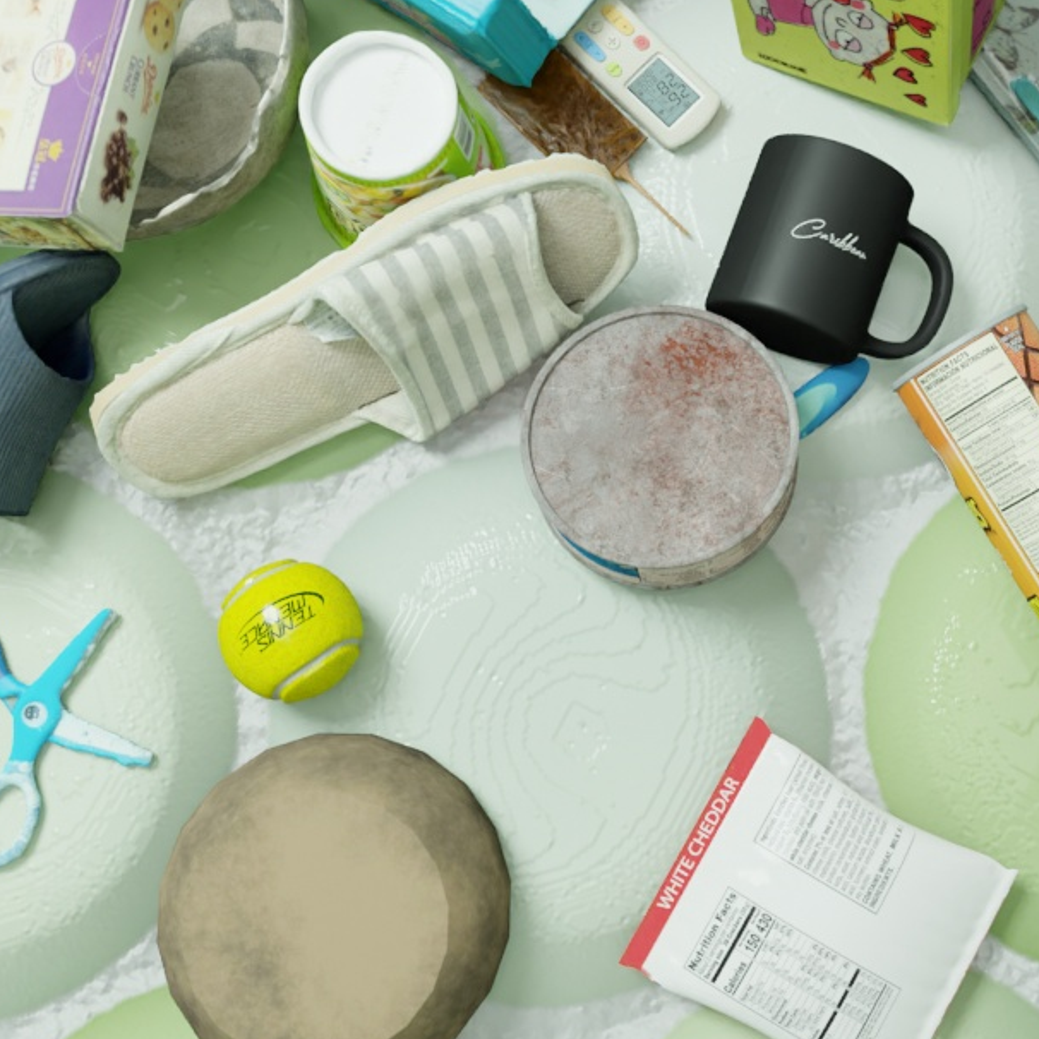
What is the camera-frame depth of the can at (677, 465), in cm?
74.9
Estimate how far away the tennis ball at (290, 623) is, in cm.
73.3
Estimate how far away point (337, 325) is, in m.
0.706
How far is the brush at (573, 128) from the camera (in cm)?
79.4
